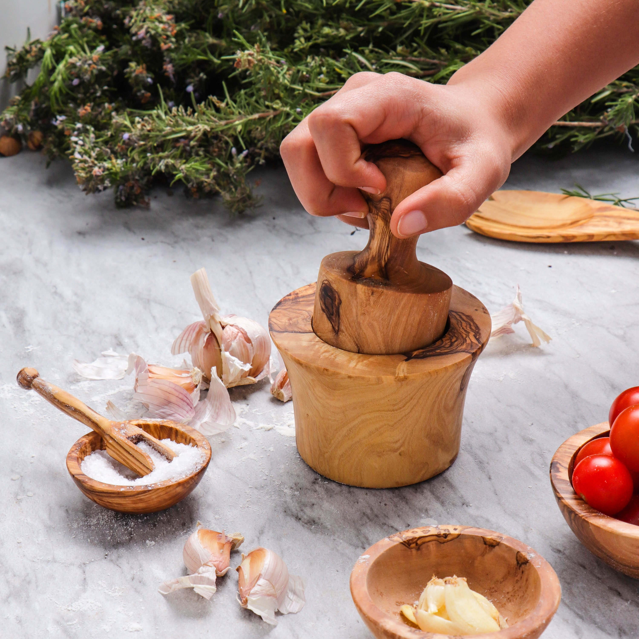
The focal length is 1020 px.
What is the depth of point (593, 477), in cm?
44.8
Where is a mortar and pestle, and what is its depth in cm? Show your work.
Location: (381, 349)
Edge pixels: (370, 485), (396, 140)
Apparent size = √((396 - 370)² + (485 - 140)²) = 346 px
Real size ≈ 17.3 cm
Distance = focal length × real size / apparent size = 1020 × 17.3 / 346 = 51.0 cm
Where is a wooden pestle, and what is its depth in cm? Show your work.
Location: (383, 272)
Edge pixels: (372, 353), (404, 140)
Apparent size = √((404 - 372)² + (353 - 140)²) = 215 px
Real size ≈ 10.6 cm
Distance = focal length × real size / apparent size = 1020 × 10.6 / 215 = 50.3 cm
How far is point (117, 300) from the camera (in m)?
0.717
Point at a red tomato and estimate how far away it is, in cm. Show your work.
Location: (603, 483)
Edge pixels: (579, 462), (627, 505)
Apparent size = √((627 - 579)² + (505 - 462)²) = 64 px
Real size ≈ 2.8 cm
Distance = focal length × real size / apparent size = 1020 × 2.8 / 64 = 44.6 cm
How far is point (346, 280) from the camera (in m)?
0.502
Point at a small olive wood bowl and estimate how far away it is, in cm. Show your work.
Location: (138, 493)
Edge pixels: (75, 482), (209, 460)
Apparent size = √((209 - 75)² + (482 - 460)²) = 136 px
Real size ≈ 6.6 cm
Distance = focal length × real size / apparent size = 1020 × 6.6 / 136 = 49.5 cm
